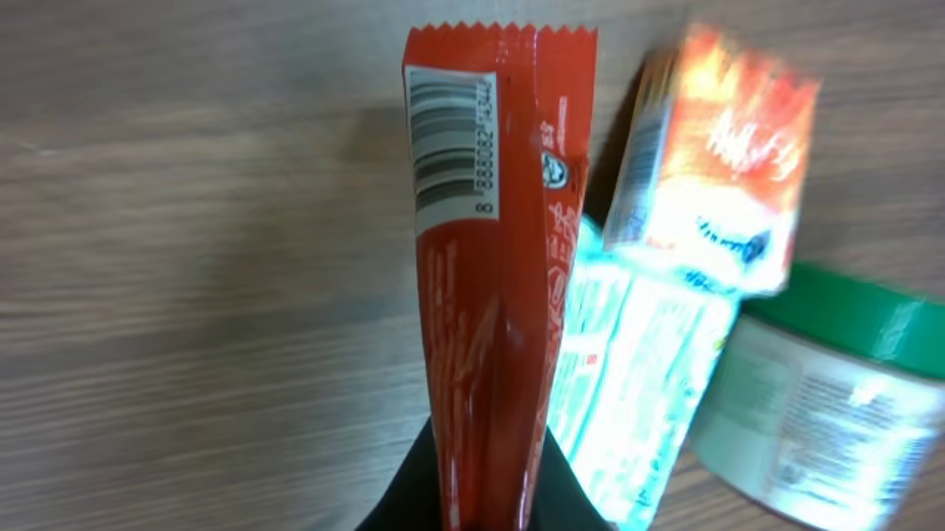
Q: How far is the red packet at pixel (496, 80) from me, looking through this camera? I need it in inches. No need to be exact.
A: 3 in from the camera.
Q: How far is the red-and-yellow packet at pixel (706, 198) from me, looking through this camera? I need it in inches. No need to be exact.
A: 6 in from the camera.
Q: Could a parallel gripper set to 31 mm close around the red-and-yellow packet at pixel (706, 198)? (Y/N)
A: N
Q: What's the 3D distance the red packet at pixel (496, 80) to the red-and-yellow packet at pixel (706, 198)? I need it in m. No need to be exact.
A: Looks like 0.11 m.
